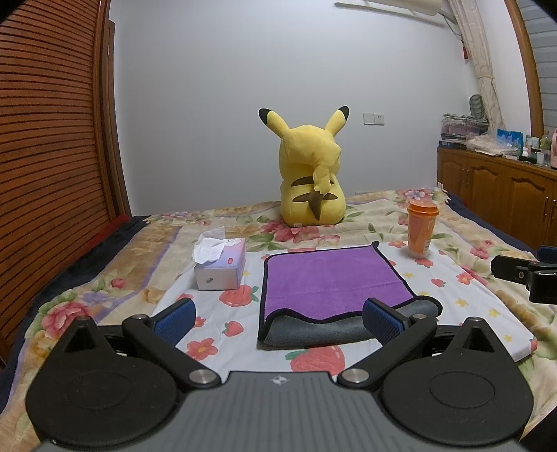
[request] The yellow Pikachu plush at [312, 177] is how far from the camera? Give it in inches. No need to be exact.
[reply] Approximately 34 in.
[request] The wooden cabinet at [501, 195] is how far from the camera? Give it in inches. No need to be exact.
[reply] Approximately 44 in.
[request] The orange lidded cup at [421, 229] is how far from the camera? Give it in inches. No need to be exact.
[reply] Approximately 22 in.
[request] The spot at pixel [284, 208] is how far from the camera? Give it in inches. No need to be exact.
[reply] Approximately 36 in.
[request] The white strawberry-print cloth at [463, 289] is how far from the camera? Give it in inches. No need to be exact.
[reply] Approximately 17 in.
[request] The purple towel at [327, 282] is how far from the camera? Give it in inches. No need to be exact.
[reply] Approximately 21 in.
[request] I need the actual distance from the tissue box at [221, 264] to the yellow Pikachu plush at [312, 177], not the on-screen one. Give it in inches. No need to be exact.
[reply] Looks like 19 in.
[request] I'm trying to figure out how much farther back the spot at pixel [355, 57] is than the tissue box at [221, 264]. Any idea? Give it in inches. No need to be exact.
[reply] 39 in, approximately.
